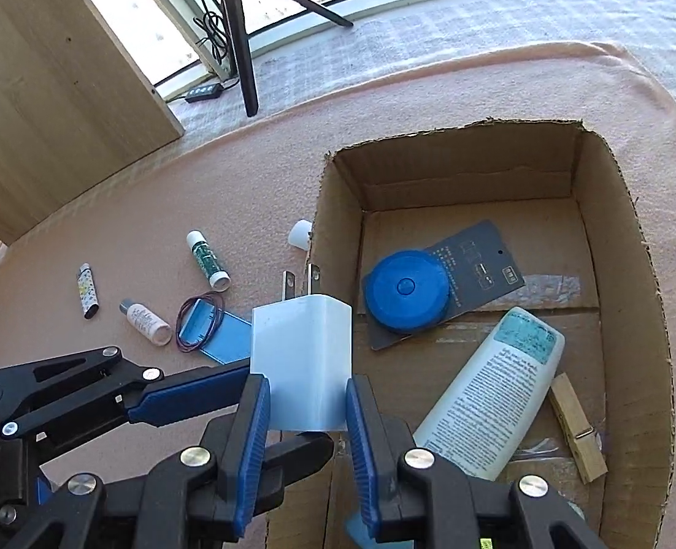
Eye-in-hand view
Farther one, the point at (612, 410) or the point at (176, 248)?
point at (176, 248)
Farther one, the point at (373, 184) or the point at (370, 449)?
point at (373, 184)
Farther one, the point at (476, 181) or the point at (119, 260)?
point at (119, 260)
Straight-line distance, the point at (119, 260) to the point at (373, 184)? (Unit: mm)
296
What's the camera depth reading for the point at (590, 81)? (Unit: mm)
257
